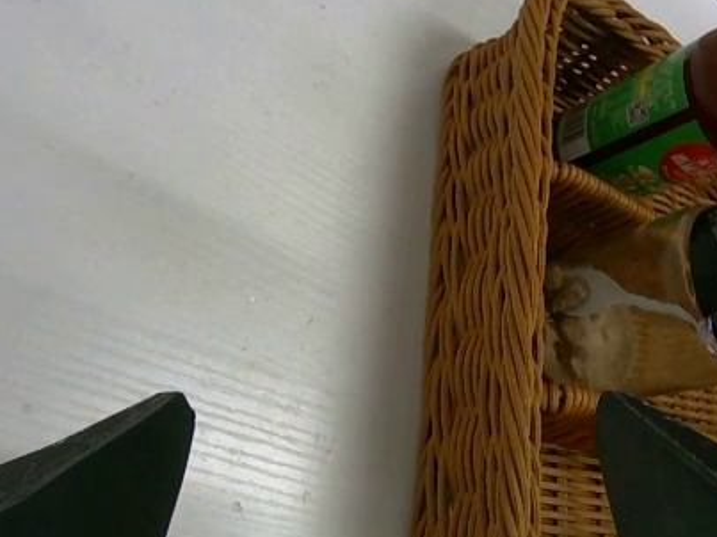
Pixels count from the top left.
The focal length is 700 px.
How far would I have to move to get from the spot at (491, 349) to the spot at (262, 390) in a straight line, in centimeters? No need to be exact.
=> 8 cm.
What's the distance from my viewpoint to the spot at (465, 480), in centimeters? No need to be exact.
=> 23 cm.
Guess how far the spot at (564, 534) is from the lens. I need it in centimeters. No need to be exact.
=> 27 cm.
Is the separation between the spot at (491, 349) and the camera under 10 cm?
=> No.
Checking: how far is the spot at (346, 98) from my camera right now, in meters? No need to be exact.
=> 0.29 m.
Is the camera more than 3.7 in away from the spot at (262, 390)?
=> Yes.
